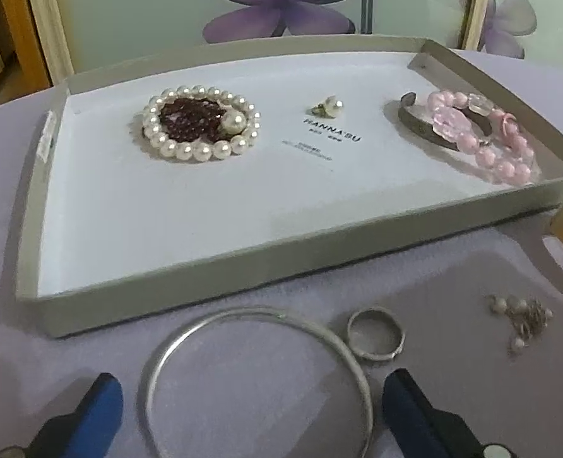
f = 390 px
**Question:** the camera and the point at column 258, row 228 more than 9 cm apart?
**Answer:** yes

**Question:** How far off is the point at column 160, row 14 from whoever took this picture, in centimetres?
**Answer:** 54.8 cm

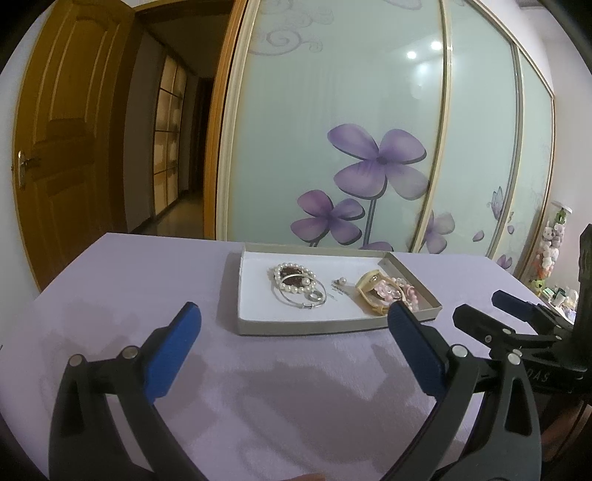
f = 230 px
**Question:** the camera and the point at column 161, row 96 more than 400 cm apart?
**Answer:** no

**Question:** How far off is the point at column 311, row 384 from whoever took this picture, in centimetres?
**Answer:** 19.1 cm

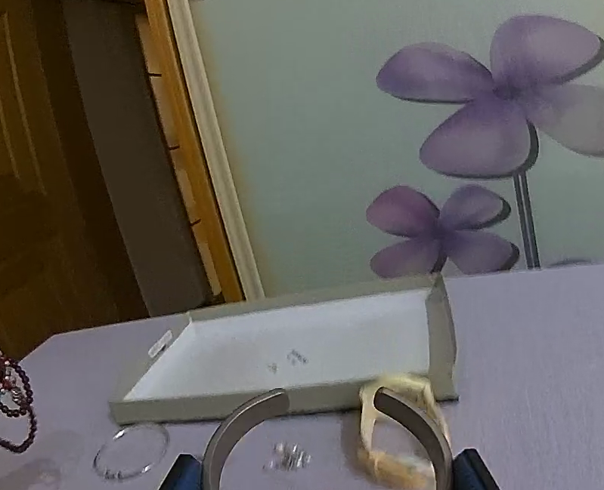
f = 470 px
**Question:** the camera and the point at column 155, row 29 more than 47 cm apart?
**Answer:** yes

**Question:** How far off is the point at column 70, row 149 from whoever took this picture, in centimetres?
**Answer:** 180.0 cm

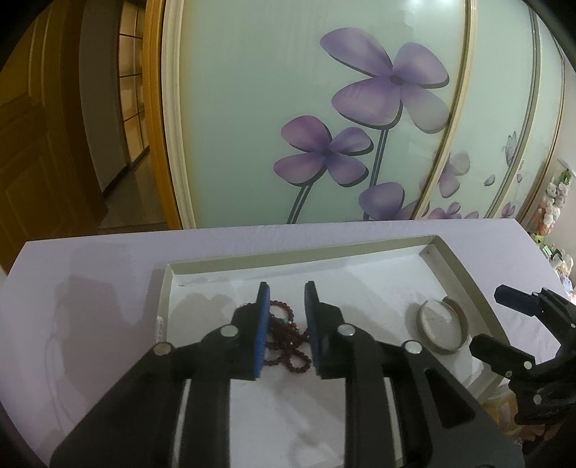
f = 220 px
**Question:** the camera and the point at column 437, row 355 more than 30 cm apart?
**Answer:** no

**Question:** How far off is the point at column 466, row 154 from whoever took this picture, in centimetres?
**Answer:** 65.0 cm

